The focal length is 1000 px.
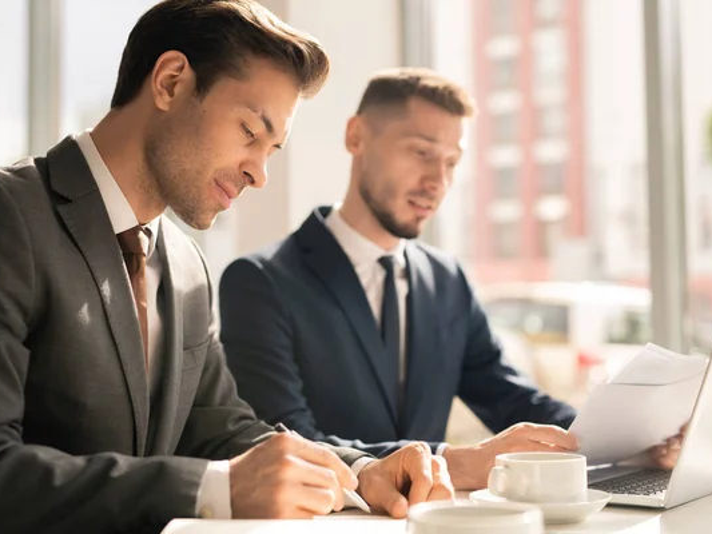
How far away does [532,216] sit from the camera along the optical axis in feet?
11.2

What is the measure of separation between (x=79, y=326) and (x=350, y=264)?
43.8 inches

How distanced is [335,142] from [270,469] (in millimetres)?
2513

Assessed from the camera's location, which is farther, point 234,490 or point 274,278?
point 274,278

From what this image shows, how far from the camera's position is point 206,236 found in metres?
4.06

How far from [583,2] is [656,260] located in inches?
35.4

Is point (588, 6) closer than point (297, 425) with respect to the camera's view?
No

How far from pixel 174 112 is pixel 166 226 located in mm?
261

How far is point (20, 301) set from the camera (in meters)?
1.45

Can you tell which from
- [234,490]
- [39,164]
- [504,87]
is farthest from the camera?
[504,87]

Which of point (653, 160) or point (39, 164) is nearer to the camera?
point (39, 164)

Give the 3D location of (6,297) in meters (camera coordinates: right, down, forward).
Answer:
(-0.50, 0.04, 1.42)

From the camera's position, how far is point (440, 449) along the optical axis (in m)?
1.79

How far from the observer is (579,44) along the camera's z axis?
3.29 meters

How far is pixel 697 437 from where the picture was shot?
4.59ft

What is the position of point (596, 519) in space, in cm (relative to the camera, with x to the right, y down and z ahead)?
(32, 34, 133)

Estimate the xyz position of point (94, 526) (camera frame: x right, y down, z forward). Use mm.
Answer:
(-337, 334, 1279)

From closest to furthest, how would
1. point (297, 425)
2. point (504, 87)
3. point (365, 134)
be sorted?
point (297, 425), point (365, 134), point (504, 87)

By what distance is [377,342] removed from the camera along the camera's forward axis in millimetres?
2491

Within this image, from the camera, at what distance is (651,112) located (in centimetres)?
302

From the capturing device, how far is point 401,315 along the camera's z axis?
8.52ft

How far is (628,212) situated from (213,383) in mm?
1715

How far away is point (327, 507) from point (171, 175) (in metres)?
0.69
